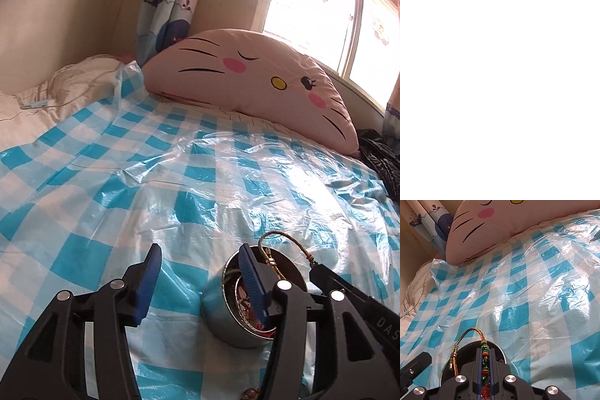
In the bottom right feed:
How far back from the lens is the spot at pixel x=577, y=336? The depth is 13.9 centimetres.
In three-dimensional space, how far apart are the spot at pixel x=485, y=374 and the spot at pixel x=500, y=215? I'd say 76.6 centimetres.
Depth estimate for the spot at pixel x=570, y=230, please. 43.6 centimetres.
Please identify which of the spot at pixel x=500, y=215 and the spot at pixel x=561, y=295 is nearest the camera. That's the spot at pixel x=561, y=295.
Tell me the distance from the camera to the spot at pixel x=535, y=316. It's 21.0 centimetres away.
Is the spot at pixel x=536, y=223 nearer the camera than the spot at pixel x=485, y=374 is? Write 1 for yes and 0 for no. 0
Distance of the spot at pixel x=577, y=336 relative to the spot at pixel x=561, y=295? Straight line: 8.6 centimetres.
